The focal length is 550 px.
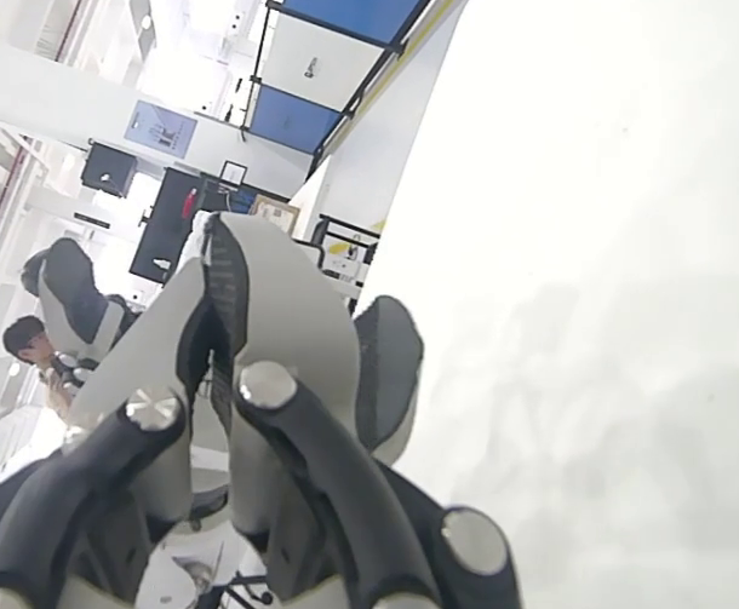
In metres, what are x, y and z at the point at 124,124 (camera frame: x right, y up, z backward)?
(-1.692, 1.248, -3.356)

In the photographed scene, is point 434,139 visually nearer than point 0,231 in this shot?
Yes

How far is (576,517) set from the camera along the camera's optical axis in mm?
270

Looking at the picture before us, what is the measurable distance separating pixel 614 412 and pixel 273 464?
0.706 feet

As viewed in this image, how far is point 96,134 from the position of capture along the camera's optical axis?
331.0 cm

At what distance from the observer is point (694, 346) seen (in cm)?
24.0

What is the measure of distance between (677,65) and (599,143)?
0.050 meters

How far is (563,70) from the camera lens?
37.9cm

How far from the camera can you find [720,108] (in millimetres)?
258

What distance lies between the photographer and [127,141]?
3.374 m

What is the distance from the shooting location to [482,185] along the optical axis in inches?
17.57

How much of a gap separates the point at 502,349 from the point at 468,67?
1.089 feet

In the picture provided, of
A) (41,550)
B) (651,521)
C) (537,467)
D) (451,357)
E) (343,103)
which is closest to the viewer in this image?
(41,550)

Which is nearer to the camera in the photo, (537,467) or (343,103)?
(537,467)

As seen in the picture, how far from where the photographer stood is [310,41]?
3.388 m

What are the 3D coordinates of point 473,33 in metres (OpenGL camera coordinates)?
(0.102, 0.285, -0.570)

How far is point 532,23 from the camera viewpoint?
0.445 meters

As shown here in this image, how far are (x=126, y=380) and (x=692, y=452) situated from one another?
20.9 cm

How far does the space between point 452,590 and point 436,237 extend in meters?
0.441

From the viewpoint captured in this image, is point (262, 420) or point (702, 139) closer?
point (262, 420)

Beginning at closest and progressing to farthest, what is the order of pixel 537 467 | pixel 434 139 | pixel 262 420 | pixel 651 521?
pixel 262 420 < pixel 651 521 < pixel 537 467 < pixel 434 139

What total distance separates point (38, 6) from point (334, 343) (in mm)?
5170

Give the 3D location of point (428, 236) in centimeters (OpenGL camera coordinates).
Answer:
(4.8, 6.6, -52.5)
